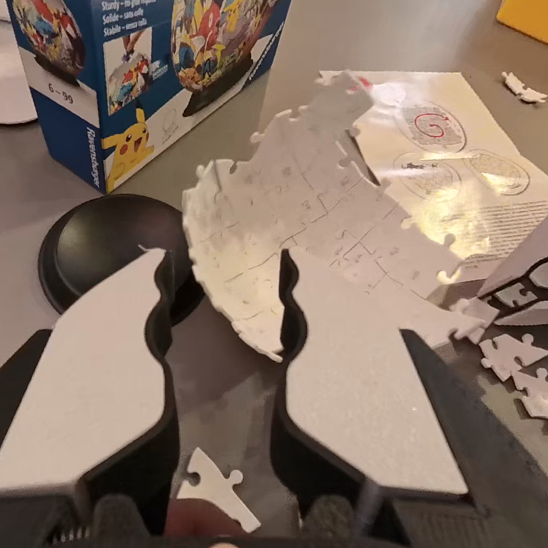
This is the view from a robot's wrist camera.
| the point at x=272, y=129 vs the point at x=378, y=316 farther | point at x=272, y=129 |
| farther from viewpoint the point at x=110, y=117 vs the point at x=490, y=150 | point at x=490, y=150 |
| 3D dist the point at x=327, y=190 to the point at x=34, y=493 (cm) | 19 |
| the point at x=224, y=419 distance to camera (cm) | 19 |
